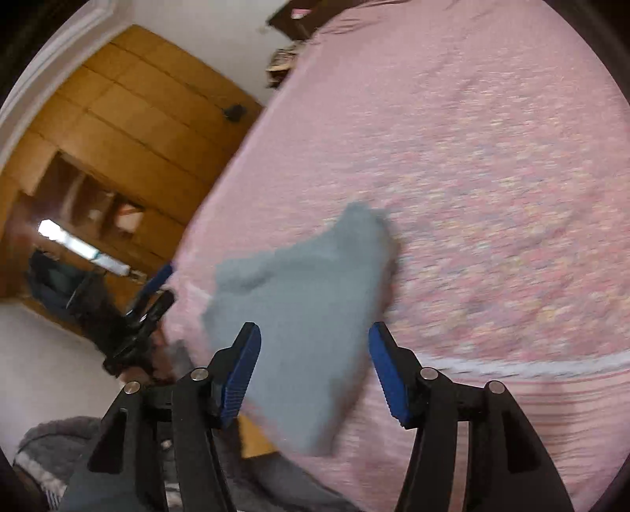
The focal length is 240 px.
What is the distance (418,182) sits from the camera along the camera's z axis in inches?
8.89

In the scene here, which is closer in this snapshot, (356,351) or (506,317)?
(506,317)

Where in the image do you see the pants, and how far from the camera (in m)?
[303, 315], 0.249 m

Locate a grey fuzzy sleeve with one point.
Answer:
(59, 445)

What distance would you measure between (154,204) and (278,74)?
59.69 inches

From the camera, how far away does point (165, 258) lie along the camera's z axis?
189.1 centimetres

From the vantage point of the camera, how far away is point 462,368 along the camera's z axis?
0.14 meters

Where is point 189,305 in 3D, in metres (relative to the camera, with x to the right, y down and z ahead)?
(-0.305, 0.091, 0.534)

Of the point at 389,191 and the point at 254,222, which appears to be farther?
the point at 254,222

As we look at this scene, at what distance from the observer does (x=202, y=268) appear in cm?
54.8

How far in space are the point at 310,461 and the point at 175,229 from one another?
7.078ft

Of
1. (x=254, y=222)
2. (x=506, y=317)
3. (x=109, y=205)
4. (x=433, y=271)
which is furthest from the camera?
(x=109, y=205)

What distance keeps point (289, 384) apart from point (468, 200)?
246 mm

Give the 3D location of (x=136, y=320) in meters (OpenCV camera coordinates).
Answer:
(-0.245, 0.072, 0.265)

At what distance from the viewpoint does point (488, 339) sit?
130mm

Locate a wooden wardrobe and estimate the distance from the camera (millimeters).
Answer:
(130, 117), 1443 millimeters

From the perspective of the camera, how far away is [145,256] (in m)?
1.80

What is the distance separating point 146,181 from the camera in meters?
1.62

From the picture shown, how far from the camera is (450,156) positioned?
202mm

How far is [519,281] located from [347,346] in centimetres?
15.0
